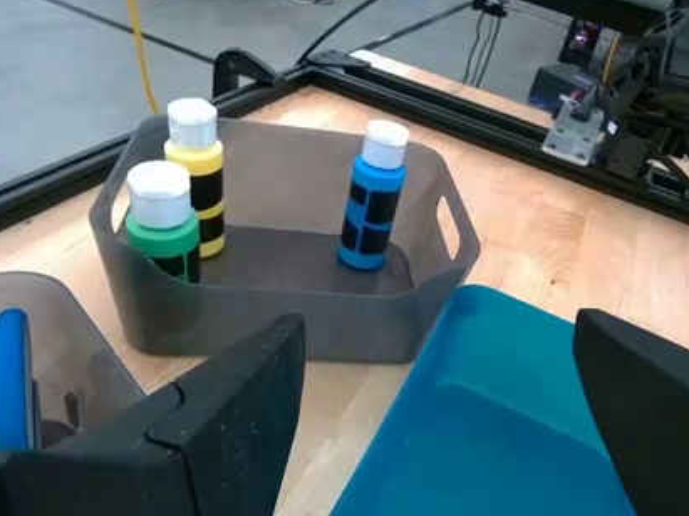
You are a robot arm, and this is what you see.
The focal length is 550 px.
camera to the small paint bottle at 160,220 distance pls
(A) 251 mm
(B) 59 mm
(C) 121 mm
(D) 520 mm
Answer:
A
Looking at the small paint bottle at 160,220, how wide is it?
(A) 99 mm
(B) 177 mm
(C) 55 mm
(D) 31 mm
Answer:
D
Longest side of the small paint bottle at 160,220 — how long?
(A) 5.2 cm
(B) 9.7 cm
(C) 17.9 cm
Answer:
A
